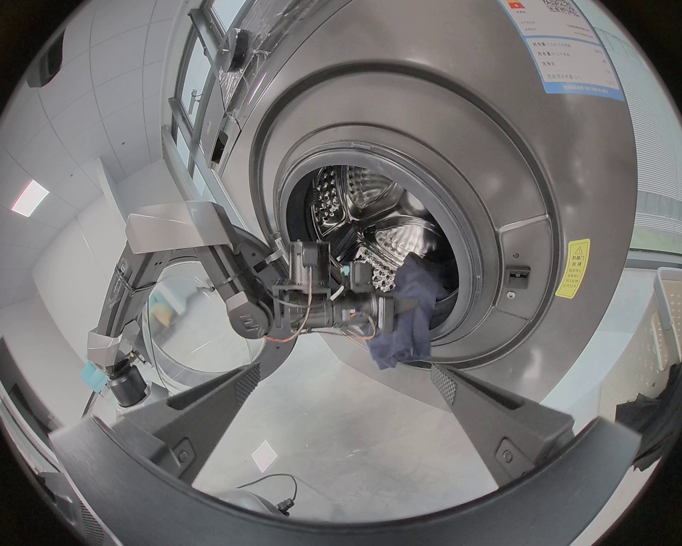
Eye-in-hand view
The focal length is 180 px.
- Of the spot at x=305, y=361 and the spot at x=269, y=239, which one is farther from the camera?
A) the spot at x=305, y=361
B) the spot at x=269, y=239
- A) the spot at x=305, y=361
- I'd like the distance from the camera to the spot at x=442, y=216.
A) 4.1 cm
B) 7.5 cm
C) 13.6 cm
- C) 13.6 cm
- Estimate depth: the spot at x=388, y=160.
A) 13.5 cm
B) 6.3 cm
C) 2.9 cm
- A) 13.5 cm
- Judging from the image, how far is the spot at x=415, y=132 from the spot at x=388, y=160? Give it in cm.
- 3.2 cm
